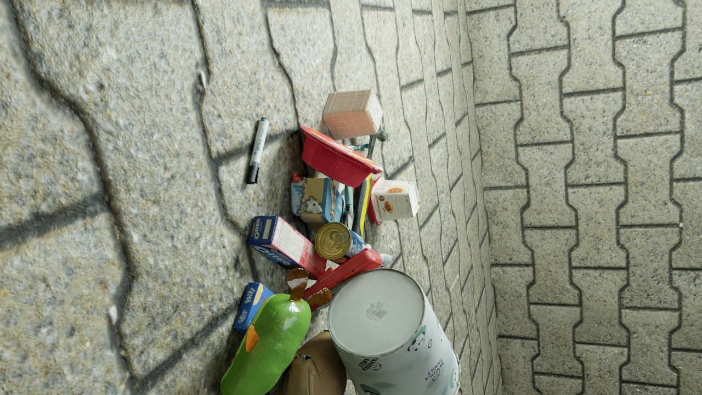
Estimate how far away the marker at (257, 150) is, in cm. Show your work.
Edge pixels: (264, 117), (250, 184)
Actual size across the line of sight ≈ 12.2 cm
Size in the image = √((264 − 250)² + (184 − 117)²) = 68 px
Focal length ≈ 500 px
Distance = focal length × actual size ÷ size in the image = 500 × 12.2 ÷ 68 = 89.7 cm
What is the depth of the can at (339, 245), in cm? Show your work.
Edge pixels: (315, 247), (371, 247)
Actual size across the line of sight ≈ 11.4 cm
Size in the image = 371 − 315 = 56 px
Distance = focal length × actual size ÷ size in the image = 500 × 11.4 ÷ 56 = 101.8 cm
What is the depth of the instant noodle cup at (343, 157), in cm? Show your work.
Edge pixels: (300, 127), (382, 171)
Actual size across the line of sight ≈ 19.4 cm
Size in the image = √((382 − 300)² + (171 − 127)²) = 93 px
Distance = focal length × actual size ÷ size in the image = 500 × 19.4 ÷ 93 = 104.3 cm
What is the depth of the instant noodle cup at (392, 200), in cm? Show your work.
Edge pixels: (370, 199), (419, 199)
Actual size across the line of sight ≈ 13.5 cm
Size in the image = 419 − 370 = 49 px
Distance = focal length × actual size ÷ size in the image = 500 × 13.5 ÷ 49 = 137.8 cm
